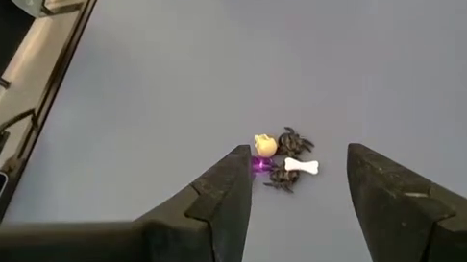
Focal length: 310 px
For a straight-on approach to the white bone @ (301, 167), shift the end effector 1cm to the right and 7cm down.
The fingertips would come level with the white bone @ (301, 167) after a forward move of 11cm.
